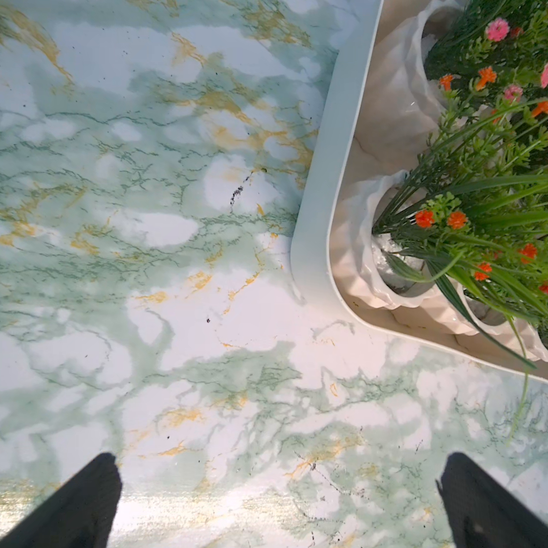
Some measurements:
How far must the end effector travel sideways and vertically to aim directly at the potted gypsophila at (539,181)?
right: 130 millimeters / up: 55 millimeters
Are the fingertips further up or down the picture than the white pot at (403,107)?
down
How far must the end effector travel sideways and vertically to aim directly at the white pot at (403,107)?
right: 96 millimeters / up: 84 millimeters
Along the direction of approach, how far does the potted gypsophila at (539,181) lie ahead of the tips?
around 105 millimeters
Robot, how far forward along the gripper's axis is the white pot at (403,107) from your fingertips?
around 215 millimeters
